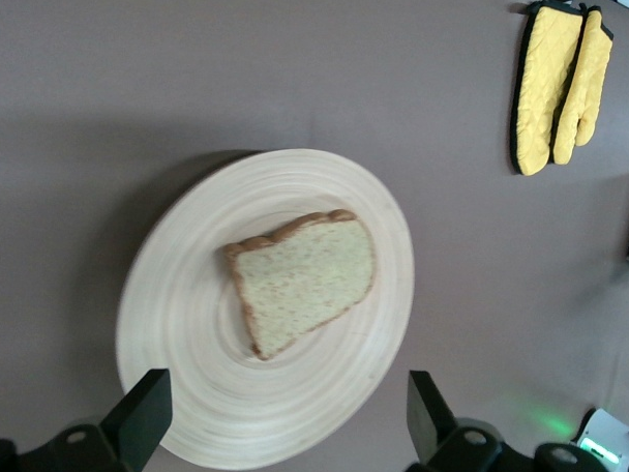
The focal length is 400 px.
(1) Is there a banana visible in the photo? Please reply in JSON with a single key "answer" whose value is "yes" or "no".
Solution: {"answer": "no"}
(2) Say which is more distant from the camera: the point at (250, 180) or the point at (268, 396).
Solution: The point at (268, 396)
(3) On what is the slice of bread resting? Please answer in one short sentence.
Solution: The slice of bread is resting on a round, pale plate.
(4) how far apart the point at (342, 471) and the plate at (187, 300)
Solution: 13.7 inches
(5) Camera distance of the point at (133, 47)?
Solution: 11.3 inches
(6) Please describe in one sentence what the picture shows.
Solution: The picture shows a slice of bread on a round, pale plate upon a grey surface, with yellow and black gloves or mitts at the upper right and dark gripper fingers at the lower edge.
